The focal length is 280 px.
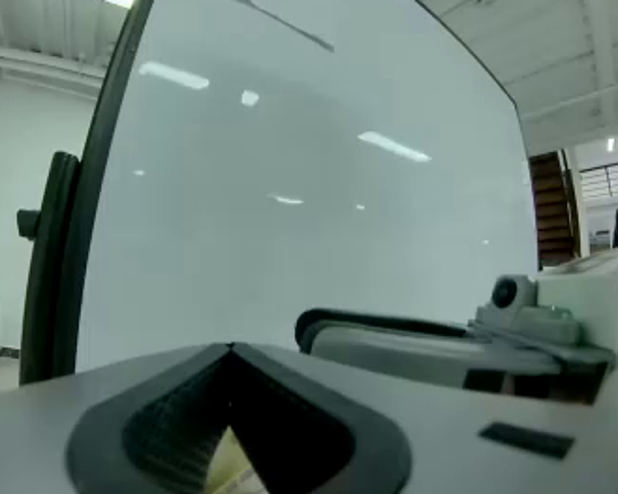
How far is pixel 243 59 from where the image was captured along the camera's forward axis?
22.5cm

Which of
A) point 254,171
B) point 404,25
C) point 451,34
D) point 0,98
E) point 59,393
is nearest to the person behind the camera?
point 59,393

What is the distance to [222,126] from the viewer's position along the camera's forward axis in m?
0.21

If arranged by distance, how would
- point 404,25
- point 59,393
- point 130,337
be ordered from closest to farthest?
point 59,393
point 130,337
point 404,25

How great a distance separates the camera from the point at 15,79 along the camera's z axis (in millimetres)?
1385

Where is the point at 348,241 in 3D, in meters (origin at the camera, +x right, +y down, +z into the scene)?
(0.041, -0.006, 0.305)

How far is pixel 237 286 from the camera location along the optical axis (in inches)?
8.99

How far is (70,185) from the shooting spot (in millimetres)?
137

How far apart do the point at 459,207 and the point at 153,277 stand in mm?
468

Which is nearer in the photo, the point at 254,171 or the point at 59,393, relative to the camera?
the point at 59,393

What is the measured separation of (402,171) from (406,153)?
30 millimetres

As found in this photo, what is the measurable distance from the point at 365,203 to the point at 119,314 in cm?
26.5

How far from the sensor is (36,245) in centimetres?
12.6

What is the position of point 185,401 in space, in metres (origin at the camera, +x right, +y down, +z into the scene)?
(-0.035, 0.048, 0.076)

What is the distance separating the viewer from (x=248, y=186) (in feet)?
0.76

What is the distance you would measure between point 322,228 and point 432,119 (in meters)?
0.30

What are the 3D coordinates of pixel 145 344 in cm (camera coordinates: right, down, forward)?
(-11.5, 7.6, 18.1)

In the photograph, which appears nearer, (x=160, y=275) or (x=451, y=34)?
(x=160, y=275)

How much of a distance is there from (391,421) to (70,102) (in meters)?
3.08

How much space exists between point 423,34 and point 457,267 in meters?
0.42

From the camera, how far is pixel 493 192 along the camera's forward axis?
0.58 metres

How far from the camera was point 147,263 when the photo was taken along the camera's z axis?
0.18 meters

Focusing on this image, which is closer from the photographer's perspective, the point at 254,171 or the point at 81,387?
the point at 81,387
